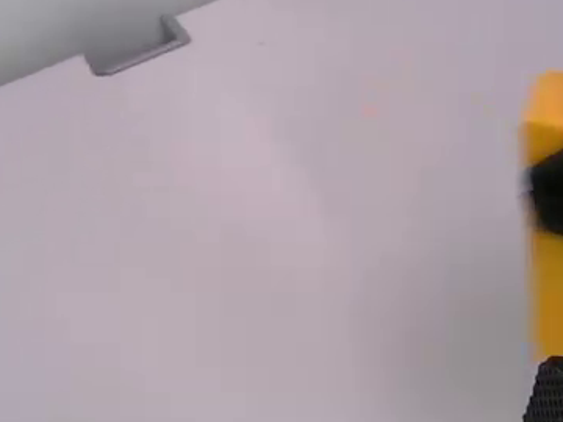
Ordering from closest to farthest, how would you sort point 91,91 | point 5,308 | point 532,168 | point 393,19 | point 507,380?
point 532,168
point 507,380
point 5,308
point 91,91
point 393,19

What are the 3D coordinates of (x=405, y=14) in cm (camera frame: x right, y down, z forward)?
(7.9, -12.6, 39.0)

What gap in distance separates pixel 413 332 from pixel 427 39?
194 mm

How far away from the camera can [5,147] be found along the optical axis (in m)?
0.332

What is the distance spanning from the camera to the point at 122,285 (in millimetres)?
279

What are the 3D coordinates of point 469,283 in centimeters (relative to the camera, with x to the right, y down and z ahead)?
(8.2, 3.1, 27.6)

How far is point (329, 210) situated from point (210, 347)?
89 millimetres

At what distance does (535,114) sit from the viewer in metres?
0.133

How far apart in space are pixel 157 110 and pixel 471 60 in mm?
186

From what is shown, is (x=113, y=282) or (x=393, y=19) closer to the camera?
(x=113, y=282)

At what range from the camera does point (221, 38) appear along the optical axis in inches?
15.06

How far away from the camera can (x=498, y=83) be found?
350 mm

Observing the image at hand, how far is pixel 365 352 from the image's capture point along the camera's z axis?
25.8 centimetres

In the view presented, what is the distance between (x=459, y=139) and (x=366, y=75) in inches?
2.66

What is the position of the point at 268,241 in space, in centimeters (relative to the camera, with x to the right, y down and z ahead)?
(-0.7, 1.4, 29.1)

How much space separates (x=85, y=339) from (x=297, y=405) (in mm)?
95

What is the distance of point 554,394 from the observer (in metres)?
0.093

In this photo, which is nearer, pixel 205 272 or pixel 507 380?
pixel 507 380

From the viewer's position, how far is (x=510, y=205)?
300 mm

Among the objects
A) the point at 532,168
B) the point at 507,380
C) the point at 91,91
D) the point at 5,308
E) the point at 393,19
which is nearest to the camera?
the point at 532,168

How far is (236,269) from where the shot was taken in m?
0.283

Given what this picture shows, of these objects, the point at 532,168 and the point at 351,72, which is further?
the point at 351,72

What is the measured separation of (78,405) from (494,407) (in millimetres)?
163
